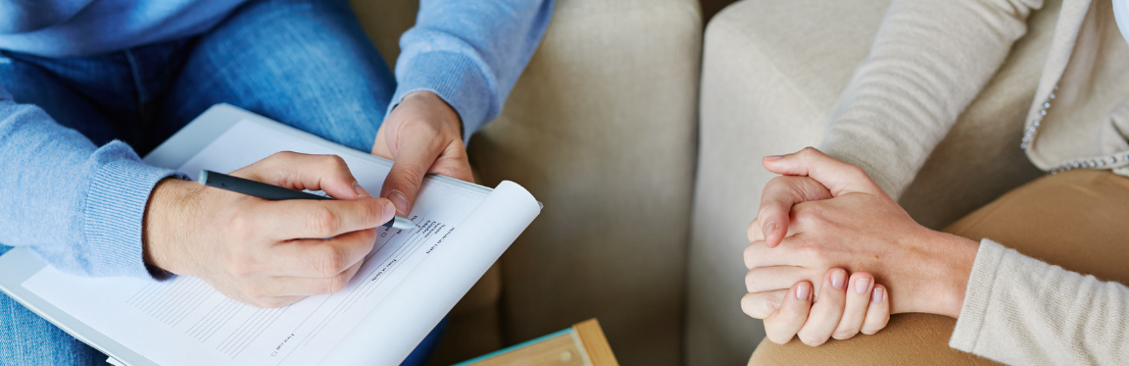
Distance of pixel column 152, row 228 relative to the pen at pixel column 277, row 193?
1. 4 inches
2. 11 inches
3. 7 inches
1
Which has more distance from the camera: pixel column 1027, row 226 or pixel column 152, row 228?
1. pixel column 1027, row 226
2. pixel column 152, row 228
1
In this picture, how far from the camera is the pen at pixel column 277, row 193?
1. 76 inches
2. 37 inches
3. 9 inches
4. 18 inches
4
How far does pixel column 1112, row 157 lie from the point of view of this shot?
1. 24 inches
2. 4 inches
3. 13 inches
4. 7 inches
1
